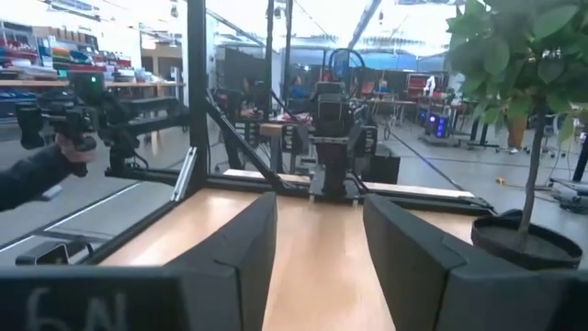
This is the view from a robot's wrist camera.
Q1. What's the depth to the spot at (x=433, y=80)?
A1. 5047 mm

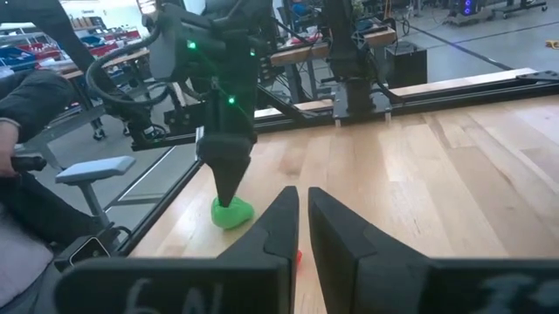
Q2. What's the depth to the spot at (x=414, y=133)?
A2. 540 mm

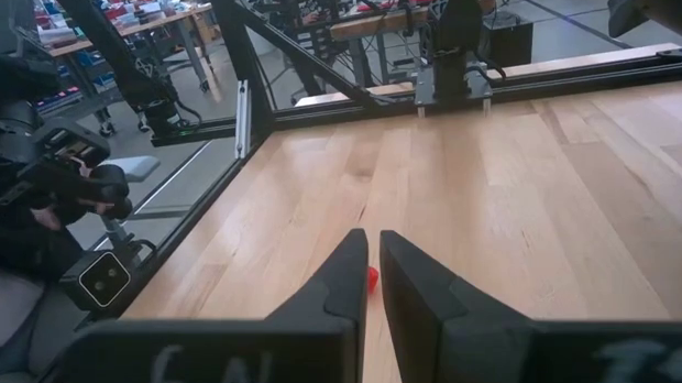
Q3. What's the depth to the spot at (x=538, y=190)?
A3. 386 mm

